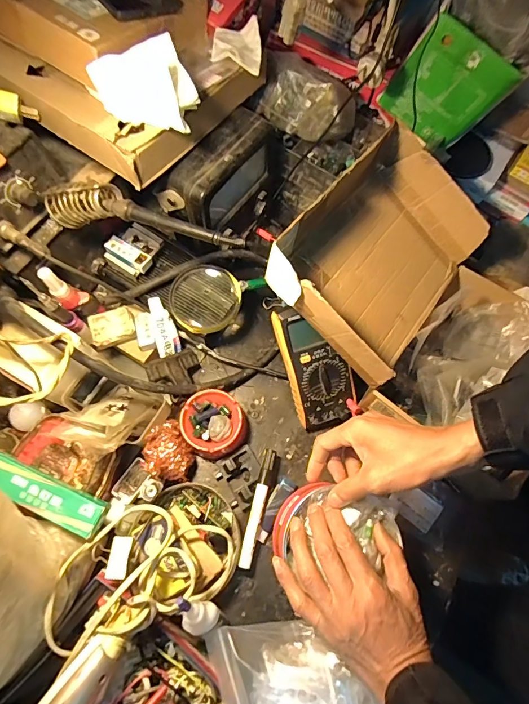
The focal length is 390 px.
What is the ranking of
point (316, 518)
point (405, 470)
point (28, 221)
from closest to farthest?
point (405, 470)
point (316, 518)
point (28, 221)

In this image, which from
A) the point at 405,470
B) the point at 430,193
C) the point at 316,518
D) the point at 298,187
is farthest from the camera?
the point at 298,187

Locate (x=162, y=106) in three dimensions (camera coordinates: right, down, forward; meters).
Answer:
(-0.104, -0.251, 0.401)

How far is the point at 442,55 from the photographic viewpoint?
1.558 ft

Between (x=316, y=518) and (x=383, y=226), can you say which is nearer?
(x=316, y=518)

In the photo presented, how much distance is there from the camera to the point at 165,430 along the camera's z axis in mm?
483

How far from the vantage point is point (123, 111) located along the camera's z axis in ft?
1.330

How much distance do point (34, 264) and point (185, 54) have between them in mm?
317

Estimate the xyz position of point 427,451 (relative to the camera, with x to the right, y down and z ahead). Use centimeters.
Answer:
(15.0, 9.2, 36.2)

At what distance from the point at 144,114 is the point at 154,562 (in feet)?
1.503

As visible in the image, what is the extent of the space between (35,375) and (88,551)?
0.207 meters

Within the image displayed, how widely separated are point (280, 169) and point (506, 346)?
42.8cm

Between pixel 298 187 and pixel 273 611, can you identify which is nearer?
pixel 273 611

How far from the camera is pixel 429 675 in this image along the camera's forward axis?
336 millimetres

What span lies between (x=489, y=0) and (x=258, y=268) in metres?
0.408

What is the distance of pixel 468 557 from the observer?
118.8cm

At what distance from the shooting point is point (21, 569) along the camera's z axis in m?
0.336

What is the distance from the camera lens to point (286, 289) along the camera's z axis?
414 millimetres

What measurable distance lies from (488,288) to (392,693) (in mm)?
494

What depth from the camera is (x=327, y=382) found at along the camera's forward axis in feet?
1.674

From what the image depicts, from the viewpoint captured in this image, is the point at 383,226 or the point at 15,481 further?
the point at 383,226

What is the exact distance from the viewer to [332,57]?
0.618m

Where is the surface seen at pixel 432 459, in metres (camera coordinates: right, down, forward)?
(0.153, 0.098, 0.358)
